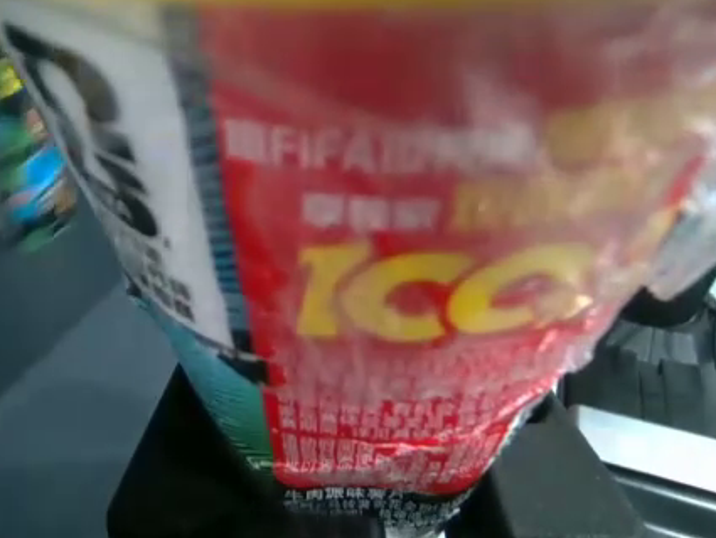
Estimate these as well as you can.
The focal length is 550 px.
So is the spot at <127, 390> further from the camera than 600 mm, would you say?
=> no
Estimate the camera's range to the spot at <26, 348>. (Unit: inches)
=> 11.5 in
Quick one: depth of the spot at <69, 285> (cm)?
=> 33.3 cm
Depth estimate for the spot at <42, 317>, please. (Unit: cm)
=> 30.9 cm
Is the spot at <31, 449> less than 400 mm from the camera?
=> yes
